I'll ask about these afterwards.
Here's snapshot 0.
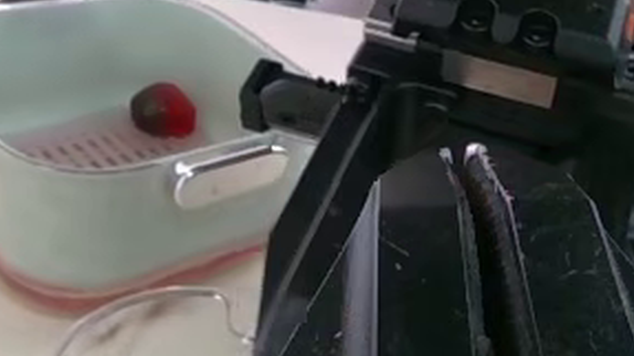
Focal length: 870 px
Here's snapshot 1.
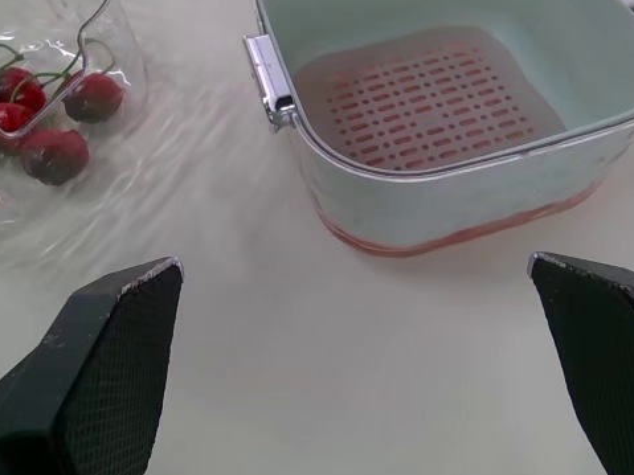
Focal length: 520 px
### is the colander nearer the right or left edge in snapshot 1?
right

